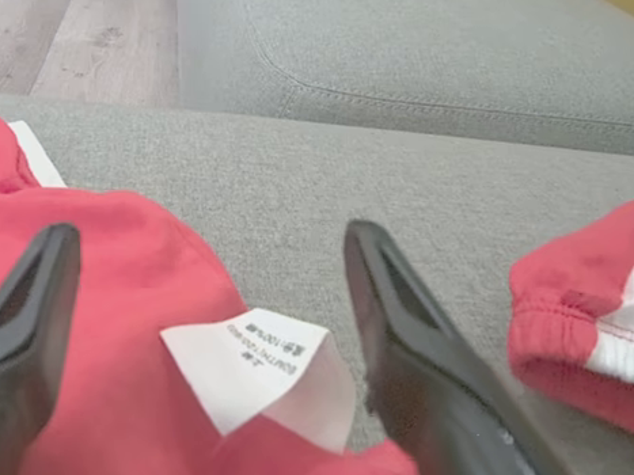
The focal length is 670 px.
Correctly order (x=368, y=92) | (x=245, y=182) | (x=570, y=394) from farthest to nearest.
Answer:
(x=368, y=92), (x=245, y=182), (x=570, y=394)

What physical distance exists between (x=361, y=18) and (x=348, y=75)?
0.100 m

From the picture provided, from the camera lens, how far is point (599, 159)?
0.395m

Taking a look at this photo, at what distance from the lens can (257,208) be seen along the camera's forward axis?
26.8 centimetres

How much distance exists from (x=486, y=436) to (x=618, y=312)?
0.446 feet

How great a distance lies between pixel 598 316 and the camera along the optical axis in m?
0.194

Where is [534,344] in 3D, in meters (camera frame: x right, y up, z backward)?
(0.057, -0.028, -0.189)

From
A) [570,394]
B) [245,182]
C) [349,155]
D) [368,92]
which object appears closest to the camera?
[570,394]

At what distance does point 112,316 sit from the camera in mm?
133

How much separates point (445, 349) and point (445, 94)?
0.498 m

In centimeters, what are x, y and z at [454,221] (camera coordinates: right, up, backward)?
(5.6, 0.7, -29.1)

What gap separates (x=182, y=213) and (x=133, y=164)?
4.4cm

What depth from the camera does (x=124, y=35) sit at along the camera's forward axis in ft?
4.650

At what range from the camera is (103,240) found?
0.169 metres

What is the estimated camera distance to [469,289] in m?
0.248

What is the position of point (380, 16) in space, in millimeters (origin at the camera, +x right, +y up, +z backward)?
(59, 205, -621)

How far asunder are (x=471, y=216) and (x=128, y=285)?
7.15 inches

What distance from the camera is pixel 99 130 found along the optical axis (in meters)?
0.302

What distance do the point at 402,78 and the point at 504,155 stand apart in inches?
7.57

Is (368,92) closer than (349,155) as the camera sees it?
No

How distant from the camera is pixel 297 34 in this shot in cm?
58.2

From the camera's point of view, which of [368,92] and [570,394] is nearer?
[570,394]

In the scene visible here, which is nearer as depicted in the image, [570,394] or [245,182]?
[570,394]
